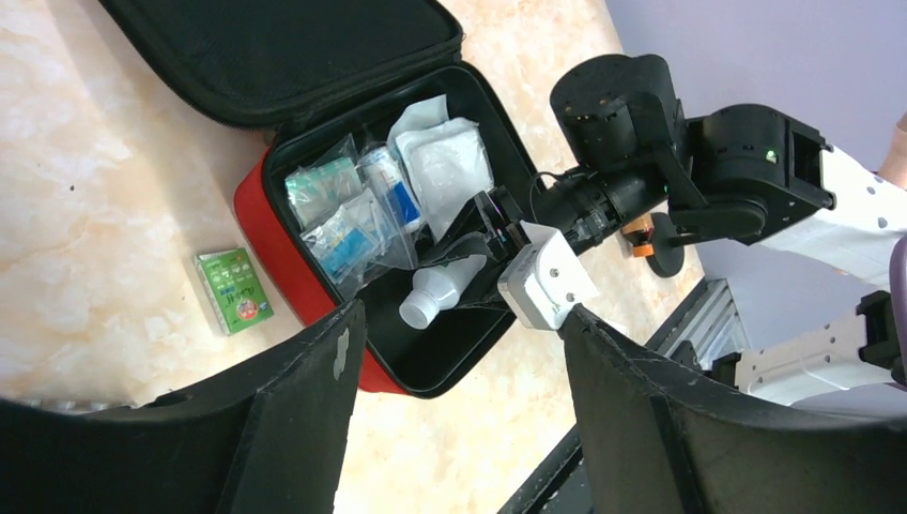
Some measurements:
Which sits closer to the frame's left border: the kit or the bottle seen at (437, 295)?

The kit.

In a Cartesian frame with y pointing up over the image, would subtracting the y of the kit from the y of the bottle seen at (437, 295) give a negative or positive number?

Negative.

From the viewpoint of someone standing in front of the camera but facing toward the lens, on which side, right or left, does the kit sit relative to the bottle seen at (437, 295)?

Right.

